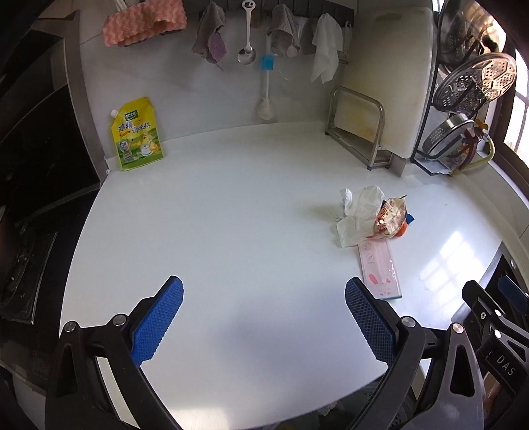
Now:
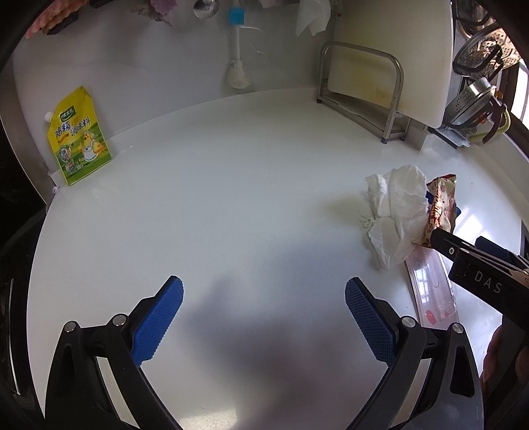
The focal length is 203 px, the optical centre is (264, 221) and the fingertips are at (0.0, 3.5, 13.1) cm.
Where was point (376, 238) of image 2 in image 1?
[340, 228]
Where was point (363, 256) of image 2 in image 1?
[330, 238]
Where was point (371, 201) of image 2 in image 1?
[344, 206]
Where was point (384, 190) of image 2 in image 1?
[349, 198]
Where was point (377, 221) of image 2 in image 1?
[344, 218]
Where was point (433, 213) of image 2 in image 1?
[380, 216]
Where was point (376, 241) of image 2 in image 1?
[340, 230]
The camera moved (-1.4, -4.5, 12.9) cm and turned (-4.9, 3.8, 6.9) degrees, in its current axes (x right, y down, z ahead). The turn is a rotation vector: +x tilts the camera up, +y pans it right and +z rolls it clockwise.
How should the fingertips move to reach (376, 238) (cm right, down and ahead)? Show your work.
Same point in image 1: (340, 228)
Lens distortion: too large to triangulate
Depth ≈ 18.0 cm
Right of the camera ≈ 11.2 cm
Down from the camera ≈ 1.8 cm
From the fingertips = (right, down, depth) - fingertips = (11.2, 1.8, 18.0) - (0.0, 3.5, 13.1) = (11.2, -1.7, 4.9) cm
Between the fingers? no
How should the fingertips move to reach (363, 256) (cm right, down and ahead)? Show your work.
Same point in image 1: (330, 238)
Lens distortion: too large to triangulate
Depth ≈ 17.3 cm
Right of the camera ≈ 9.3 cm
Down from the camera ≈ 3.3 cm
From the fingertips = (right, down, depth) - fingertips = (9.3, 3.3, 17.3) - (0.0, 3.5, 13.1) = (9.3, -0.2, 4.2) cm
Between the fingers? no
